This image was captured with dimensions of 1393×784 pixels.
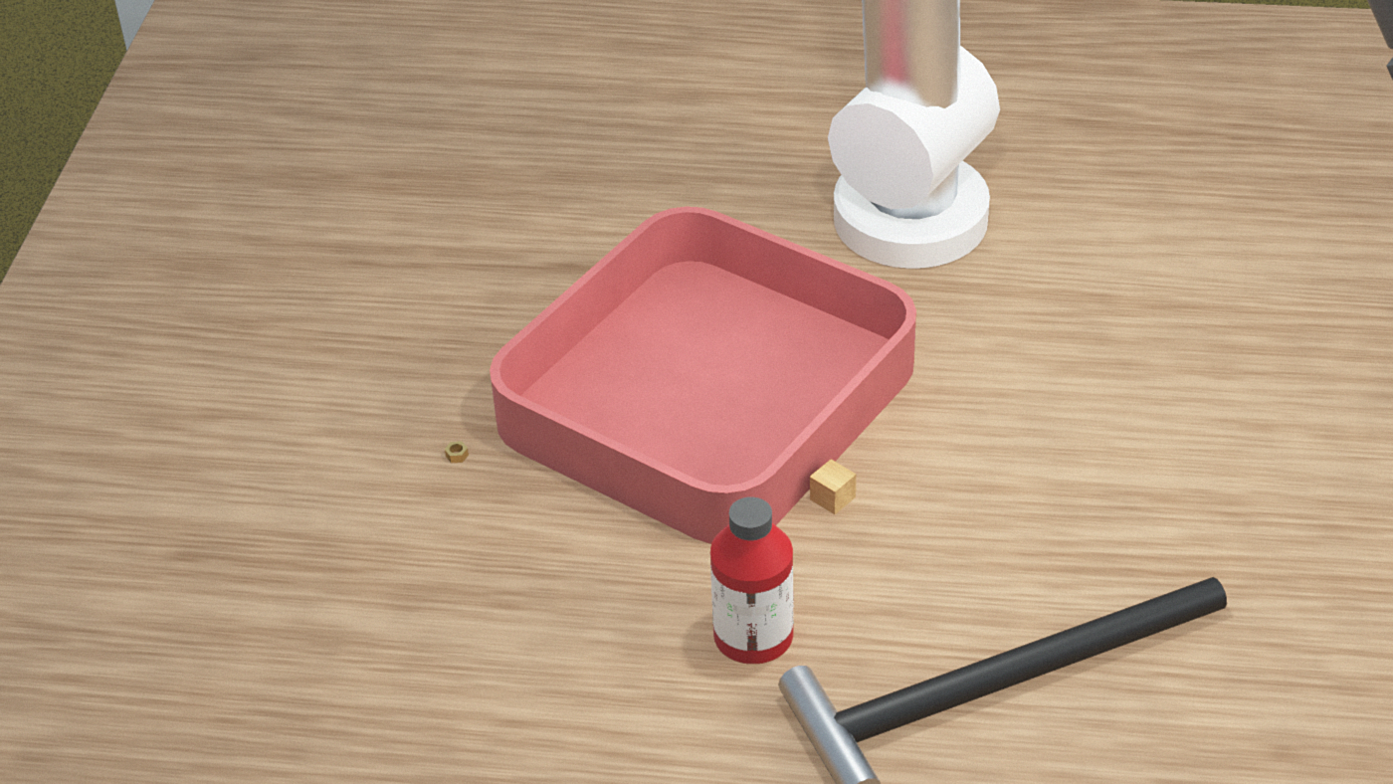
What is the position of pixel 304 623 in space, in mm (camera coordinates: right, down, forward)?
(-291, 172, 1714)

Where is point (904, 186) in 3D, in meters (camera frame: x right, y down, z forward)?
(0.175, -0.173, 1.937)

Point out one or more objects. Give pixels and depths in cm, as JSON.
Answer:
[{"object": "bin", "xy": [703, 369], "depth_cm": 190.2}, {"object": "bottle", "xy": [752, 585], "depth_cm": 161.3}]

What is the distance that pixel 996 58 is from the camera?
2222 mm

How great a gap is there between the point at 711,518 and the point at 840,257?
1.182ft

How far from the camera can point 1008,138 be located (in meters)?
2.13

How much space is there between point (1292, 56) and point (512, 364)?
0.85m

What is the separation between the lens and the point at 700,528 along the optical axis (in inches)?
69.03

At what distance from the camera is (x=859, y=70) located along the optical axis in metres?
2.21

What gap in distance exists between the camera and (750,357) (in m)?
1.91

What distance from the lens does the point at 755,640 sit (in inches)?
65.05

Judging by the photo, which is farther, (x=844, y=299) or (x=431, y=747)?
(x=844, y=299)

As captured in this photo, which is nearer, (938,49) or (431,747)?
(431,747)

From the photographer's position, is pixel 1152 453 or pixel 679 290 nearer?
pixel 1152 453

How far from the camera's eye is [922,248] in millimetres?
1973

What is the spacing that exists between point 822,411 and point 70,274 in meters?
0.70

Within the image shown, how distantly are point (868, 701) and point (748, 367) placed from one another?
1.256 feet

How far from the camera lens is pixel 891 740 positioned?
161.5 cm
